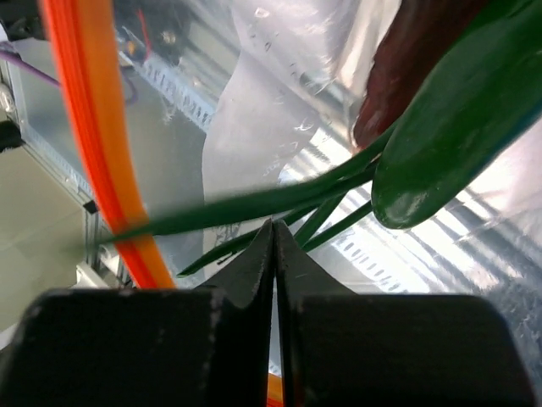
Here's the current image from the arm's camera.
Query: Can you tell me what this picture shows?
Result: A black gripper points toward glossy green and dark red items and thin green stalks lying on clear plastic, with an orange strip off to the left.
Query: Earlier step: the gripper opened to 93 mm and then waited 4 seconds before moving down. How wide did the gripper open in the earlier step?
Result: 93 mm
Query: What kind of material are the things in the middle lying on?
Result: Clear, shiny plastic
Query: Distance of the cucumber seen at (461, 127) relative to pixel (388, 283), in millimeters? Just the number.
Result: 302
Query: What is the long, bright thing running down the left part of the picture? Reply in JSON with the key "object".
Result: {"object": "orange strip"}
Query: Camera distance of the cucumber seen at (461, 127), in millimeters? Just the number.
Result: 125
